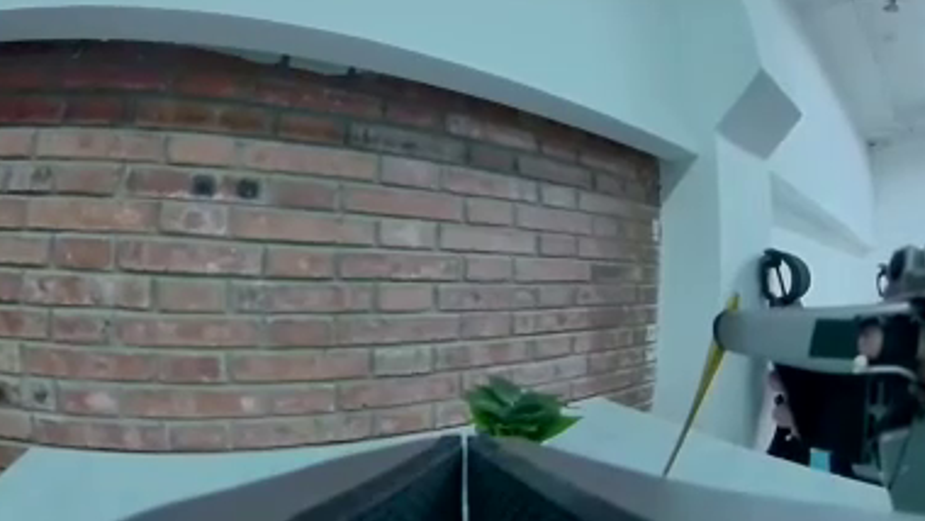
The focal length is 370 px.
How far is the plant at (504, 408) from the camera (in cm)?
50.8
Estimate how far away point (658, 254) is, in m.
1.03
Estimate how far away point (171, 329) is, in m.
0.48
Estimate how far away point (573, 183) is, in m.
0.87
